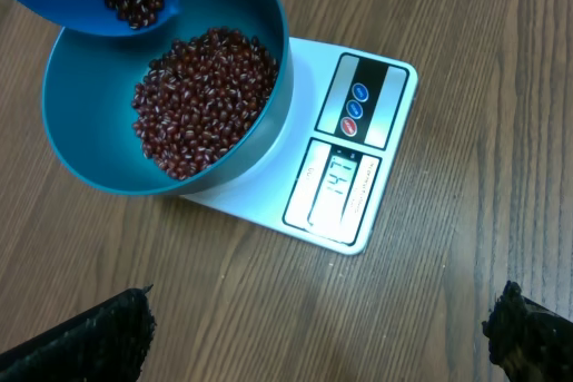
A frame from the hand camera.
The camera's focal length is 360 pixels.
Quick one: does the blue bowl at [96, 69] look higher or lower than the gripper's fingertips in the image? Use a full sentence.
The blue bowl at [96, 69] is higher in the image.
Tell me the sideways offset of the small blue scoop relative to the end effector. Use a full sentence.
Laterally, the small blue scoop lies away from the gripper tips by 17.2cm left.
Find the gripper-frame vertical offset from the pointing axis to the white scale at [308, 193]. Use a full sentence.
For the arm to point straight at the white scale at [308, 193], its up/down shift in the tool frame is 5.2cm down.
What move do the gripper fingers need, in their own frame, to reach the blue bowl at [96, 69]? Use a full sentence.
The TCP reaches the blue bowl at [96, 69] after a tool-frame translation of 16.9cm left, 3.1cm up and 19.9cm forward.
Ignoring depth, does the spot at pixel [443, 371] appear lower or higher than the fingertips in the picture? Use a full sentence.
The spot at pixel [443, 371] is lower in the picture.
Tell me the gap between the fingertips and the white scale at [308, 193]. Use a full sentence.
The white scale is located 17.3cm from the end effector's fingertips.
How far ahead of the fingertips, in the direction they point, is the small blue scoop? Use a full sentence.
Along where the gripper points, the separation between its tips and the small blue scoop is 19.1cm.
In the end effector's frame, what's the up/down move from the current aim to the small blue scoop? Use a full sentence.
Relative to where the jaws point in the wrist view, the small blue scoop is 7.6cm up.
